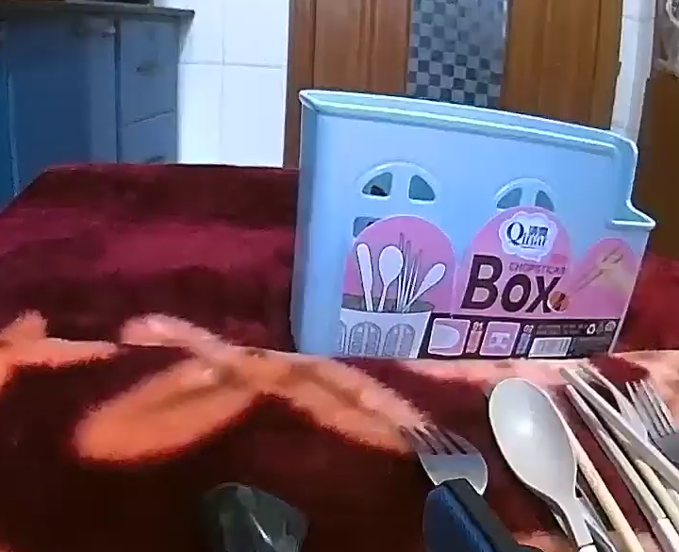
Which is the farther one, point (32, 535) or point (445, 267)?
point (445, 267)

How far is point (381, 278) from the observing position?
0.840 ft

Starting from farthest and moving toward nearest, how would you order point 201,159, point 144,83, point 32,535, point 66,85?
point 201,159
point 144,83
point 66,85
point 32,535

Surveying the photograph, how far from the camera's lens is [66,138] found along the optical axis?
36.19 inches

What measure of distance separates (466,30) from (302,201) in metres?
1.303

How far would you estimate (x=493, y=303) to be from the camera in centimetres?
27.0

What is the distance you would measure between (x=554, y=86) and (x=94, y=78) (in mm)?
1110

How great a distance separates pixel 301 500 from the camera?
17.4cm

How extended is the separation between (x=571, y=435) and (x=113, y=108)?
43.58 inches

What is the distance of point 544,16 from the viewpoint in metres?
1.334

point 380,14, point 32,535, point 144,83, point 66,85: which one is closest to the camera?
point 32,535

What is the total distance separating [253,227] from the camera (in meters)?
0.395

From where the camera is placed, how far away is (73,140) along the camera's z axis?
944 mm

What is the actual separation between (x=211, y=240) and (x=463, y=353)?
17.7 cm

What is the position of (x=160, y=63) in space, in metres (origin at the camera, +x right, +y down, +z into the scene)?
(-0.411, -0.526, 1.310)

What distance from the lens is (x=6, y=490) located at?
153 millimetres

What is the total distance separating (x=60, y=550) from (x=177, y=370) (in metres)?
0.101

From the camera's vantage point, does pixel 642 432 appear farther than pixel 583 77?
No

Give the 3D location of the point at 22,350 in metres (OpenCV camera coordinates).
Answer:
(-0.136, 0.032, 0.224)

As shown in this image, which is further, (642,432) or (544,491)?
(642,432)

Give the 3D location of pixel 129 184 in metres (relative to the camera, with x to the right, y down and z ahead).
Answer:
(-0.174, -0.079, 0.464)

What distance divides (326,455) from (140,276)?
0.171 metres

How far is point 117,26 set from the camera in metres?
1.037
